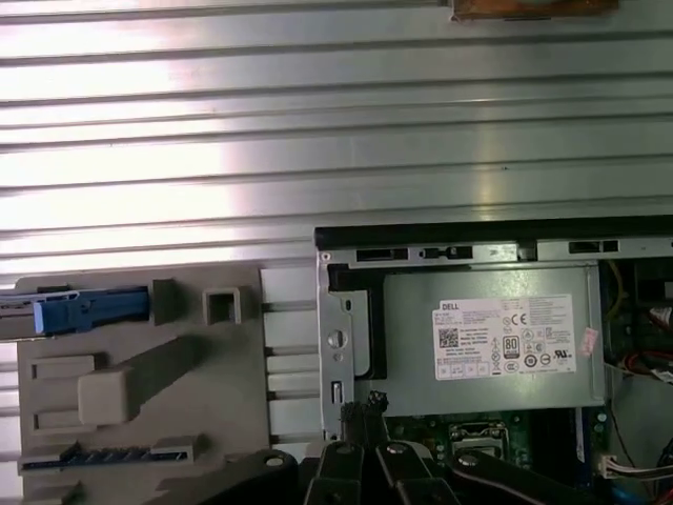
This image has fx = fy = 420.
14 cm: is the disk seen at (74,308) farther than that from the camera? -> yes
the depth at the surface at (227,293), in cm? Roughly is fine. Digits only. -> 33
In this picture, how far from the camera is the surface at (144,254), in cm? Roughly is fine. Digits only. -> 37
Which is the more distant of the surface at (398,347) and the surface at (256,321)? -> surface at (256,321)
